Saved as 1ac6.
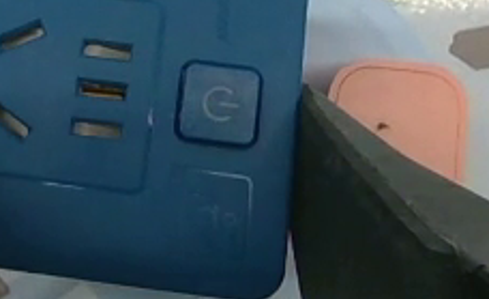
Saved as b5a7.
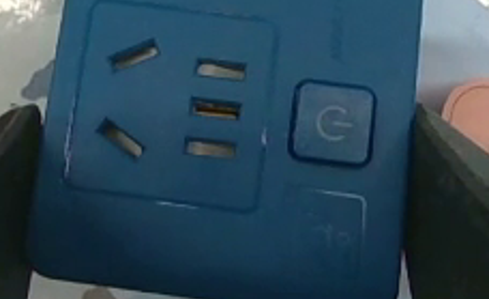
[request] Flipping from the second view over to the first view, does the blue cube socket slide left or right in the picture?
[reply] left
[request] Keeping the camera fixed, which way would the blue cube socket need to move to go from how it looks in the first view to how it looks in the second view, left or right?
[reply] right
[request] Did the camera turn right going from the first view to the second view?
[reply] no
